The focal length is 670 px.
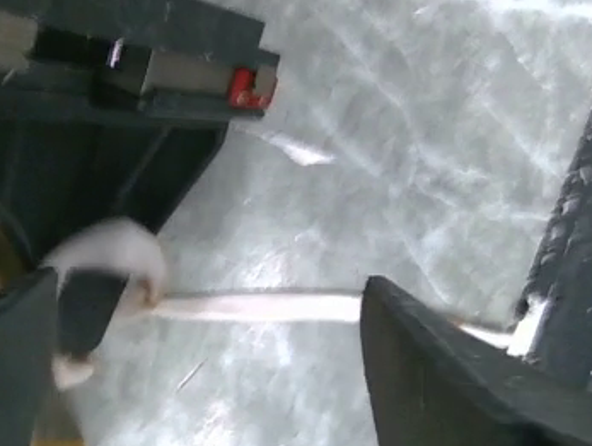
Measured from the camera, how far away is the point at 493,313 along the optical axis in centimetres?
30.5

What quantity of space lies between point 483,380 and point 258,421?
210 millimetres

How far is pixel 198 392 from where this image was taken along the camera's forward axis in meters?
0.28

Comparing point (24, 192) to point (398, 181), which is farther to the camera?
point (398, 181)

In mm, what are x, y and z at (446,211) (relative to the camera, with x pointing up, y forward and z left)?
(5, 293, -64)

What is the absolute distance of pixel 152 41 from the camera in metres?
0.11

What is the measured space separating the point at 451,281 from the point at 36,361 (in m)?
0.20

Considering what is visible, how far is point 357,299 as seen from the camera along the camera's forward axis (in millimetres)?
290

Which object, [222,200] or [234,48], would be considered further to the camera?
[222,200]

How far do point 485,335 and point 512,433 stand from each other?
0.796 ft

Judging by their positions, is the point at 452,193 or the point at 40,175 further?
the point at 452,193

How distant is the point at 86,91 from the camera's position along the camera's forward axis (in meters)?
0.12

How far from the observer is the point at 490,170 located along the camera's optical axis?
0.30m

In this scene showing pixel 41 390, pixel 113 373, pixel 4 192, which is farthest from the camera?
pixel 113 373

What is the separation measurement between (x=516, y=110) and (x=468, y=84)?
0.03 metres

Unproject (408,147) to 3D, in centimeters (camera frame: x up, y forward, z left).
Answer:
(3.2, 28.6, -4.7)

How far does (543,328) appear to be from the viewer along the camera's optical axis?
31.0cm

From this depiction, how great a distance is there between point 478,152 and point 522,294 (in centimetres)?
6.7

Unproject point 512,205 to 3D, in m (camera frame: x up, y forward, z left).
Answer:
(0.008, 0.300, -0.093)

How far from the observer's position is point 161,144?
0.500 feet

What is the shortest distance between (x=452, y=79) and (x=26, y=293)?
21.3 centimetres

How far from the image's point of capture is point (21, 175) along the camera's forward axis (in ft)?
0.40

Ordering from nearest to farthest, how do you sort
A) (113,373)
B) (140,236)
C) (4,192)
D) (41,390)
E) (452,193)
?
(4,192) → (41,390) → (140,236) → (113,373) → (452,193)
